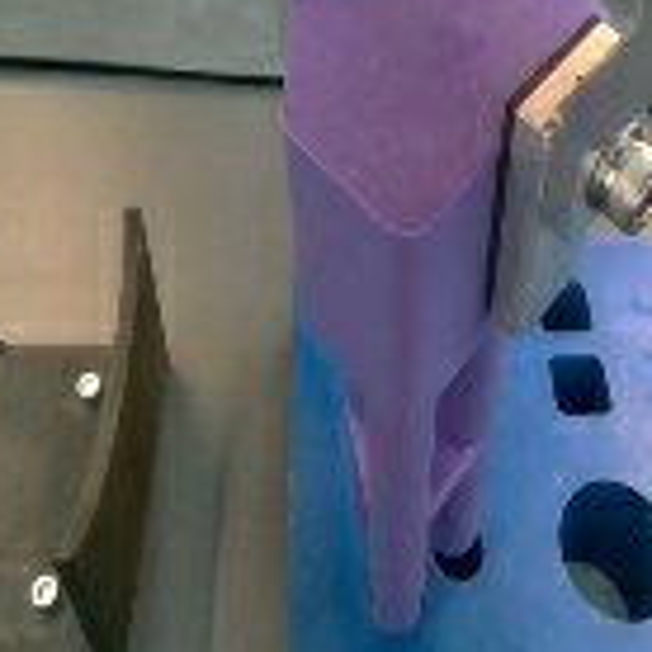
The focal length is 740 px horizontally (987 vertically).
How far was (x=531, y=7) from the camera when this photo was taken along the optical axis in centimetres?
12.6

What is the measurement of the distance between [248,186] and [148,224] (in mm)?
57

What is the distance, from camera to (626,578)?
0.973 ft

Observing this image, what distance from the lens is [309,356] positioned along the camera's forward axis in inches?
11.98

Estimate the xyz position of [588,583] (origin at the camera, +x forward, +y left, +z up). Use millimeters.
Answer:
(304, -111, -82)

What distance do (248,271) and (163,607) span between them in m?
0.14

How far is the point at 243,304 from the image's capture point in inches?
15.14

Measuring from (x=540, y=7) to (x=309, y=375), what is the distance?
18.8 cm

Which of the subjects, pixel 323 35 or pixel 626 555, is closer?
pixel 323 35

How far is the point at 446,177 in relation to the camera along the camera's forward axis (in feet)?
0.37

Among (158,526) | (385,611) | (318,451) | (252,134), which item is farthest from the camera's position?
(252,134)

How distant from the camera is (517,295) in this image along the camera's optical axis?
135 mm

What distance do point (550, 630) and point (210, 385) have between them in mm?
183

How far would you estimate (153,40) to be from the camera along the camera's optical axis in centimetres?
47.1

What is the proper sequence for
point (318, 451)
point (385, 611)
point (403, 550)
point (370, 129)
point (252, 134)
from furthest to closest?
point (252, 134) > point (318, 451) > point (385, 611) > point (403, 550) > point (370, 129)

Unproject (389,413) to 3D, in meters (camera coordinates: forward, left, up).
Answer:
(0.148, -0.013, -0.013)

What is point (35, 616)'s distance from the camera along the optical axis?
0.30m

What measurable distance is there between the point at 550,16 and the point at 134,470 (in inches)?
9.04

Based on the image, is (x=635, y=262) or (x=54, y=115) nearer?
(x=635, y=262)

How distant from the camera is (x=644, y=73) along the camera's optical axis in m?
0.10

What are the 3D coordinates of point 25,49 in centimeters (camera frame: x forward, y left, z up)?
(47.5, 18.7, 13.0)

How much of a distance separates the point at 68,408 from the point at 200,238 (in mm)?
102

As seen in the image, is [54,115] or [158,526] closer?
[158,526]
